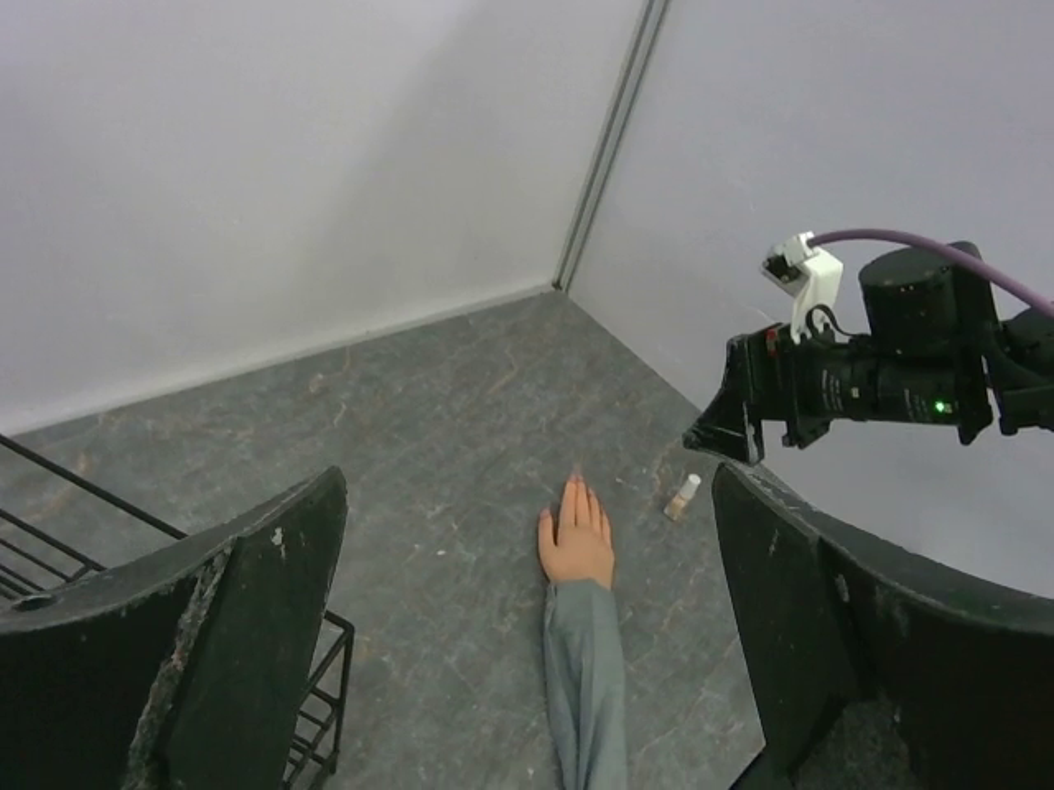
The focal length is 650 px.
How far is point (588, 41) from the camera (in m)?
0.886
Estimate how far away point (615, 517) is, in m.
0.805
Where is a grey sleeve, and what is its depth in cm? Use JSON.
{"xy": [583, 645], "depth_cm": 61.8}
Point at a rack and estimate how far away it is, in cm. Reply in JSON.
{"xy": [38, 563], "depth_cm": 58.3}
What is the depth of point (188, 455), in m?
0.710
